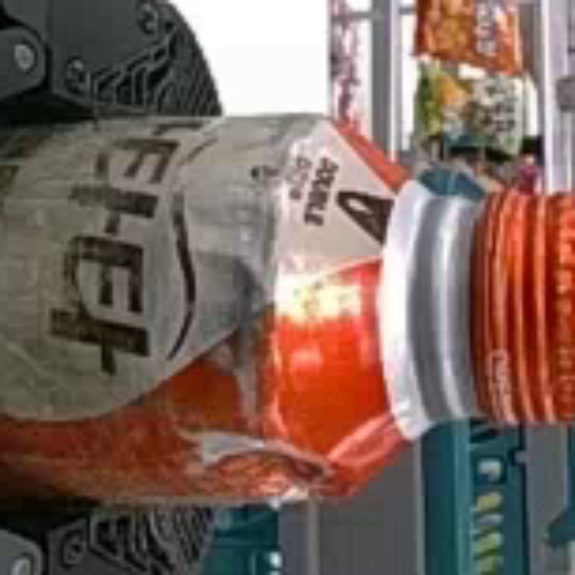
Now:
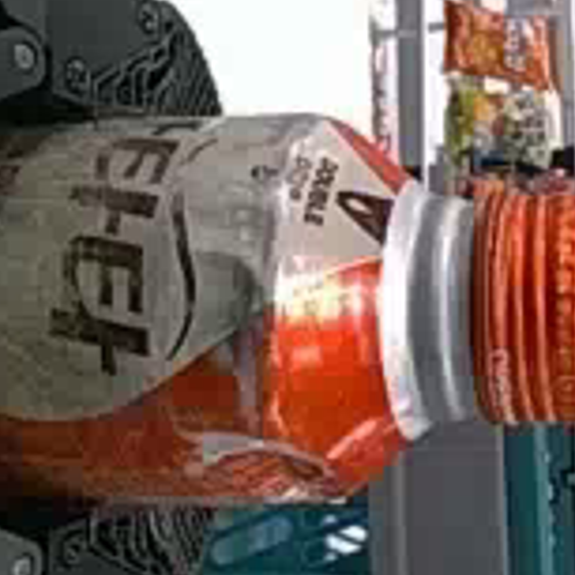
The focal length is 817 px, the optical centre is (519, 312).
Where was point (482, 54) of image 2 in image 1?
[453, 39]
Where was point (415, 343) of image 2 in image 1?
moved
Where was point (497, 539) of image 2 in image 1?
[412, 504]
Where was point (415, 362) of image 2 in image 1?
moved
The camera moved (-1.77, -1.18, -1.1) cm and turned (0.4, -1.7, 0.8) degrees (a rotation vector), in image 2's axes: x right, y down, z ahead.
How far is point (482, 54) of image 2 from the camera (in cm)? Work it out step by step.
Match in image 1: (453, 39)
Lens distortion: small
With the camera's turn undone = (453, 39) rotated by (-0.4, 1.7, -0.8) degrees = (474, 47)
Parallax in x = 474 - 482 = -8 px, too small to triangulate
Estimated depth ≈ 160.2 cm
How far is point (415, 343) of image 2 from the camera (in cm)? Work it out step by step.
Match in image 1: it moved, so can't triangulate
Estimated depth ≈ 12.8 cm
